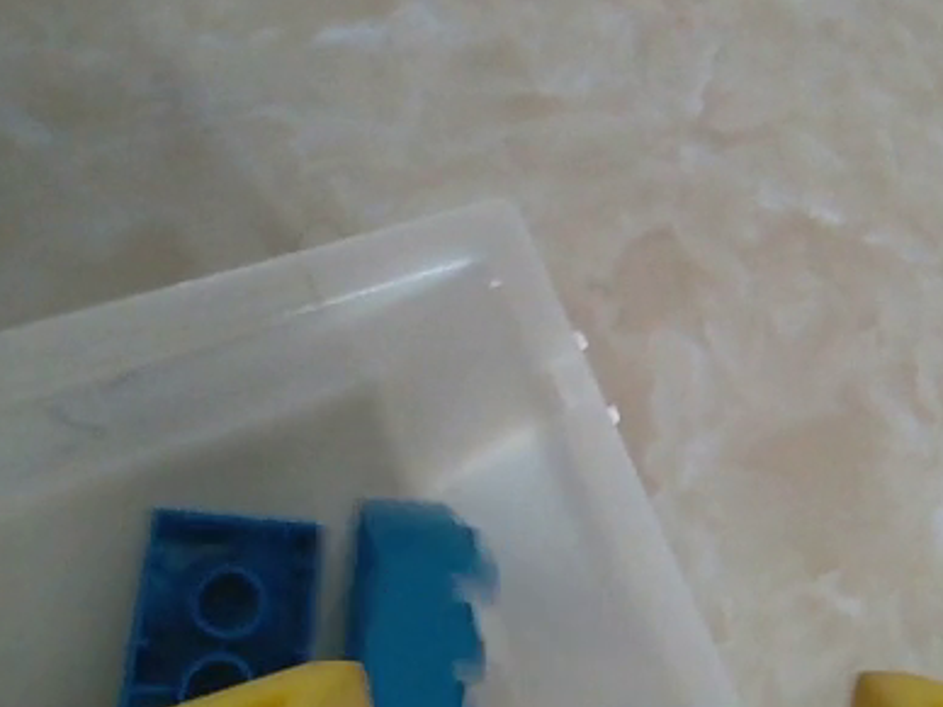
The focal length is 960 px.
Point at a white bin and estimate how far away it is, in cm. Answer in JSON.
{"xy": [603, 676], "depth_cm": 17.0}
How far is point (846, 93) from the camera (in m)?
0.328
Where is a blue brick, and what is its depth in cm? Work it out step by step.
Pixel: (224, 591)
Opposite edges: (135, 612), (312, 629)
Size in pixels = √((312 − 135)² + (629 − 612)²) = 178 px
Physical size ≈ 3.2 cm
Depth = focal length × physical size / size in pixels = 960 × 3.2 / 178 = 17.3 cm
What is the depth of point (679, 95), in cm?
29.5
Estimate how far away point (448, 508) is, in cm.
18.9
